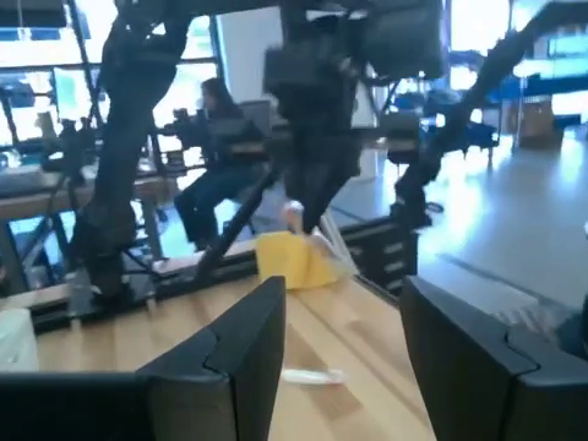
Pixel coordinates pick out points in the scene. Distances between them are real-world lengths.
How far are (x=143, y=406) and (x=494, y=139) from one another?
5770 mm

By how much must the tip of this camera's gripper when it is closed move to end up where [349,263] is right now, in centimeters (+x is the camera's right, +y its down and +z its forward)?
(8.0, 5.5, 56.8)

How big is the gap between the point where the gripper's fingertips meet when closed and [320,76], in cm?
21.9

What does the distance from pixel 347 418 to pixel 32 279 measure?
2161 millimetres

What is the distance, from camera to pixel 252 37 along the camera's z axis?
155.26 inches

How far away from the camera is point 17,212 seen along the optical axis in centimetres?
163.9

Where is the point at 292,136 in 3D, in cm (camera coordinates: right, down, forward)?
(-0.1, -6.9, 32.6)

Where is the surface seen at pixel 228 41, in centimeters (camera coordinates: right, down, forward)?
(-63.7, -175.5, 391.9)

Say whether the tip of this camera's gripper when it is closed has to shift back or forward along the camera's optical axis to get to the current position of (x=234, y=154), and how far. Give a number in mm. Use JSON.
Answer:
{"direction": "forward", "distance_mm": 266}

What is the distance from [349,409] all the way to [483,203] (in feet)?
12.50

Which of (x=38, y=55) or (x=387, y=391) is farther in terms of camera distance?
(x=38, y=55)

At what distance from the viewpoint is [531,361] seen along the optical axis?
0.196 feet

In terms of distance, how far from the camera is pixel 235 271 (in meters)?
0.69

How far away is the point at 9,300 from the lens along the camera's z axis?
2.332 feet

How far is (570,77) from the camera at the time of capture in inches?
198.44

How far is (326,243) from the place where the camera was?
27.42 inches

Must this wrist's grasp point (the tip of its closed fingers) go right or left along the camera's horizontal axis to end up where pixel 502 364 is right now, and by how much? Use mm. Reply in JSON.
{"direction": "right", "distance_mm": 17}

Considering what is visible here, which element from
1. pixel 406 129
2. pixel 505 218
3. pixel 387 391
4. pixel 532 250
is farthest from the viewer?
pixel 505 218

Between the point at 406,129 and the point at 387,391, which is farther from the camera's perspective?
the point at 387,391

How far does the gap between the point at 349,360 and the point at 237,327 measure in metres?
0.41

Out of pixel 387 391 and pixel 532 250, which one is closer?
pixel 387 391

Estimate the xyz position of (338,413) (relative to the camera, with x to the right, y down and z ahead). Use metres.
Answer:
(0.044, 0.187, 0.379)

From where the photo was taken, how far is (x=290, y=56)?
288mm

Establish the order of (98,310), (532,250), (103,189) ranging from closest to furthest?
1. (103,189)
2. (98,310)
3. (532,250)

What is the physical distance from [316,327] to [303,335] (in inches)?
0.89

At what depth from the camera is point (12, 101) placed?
3418 mm

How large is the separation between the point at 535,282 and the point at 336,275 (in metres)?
2.08
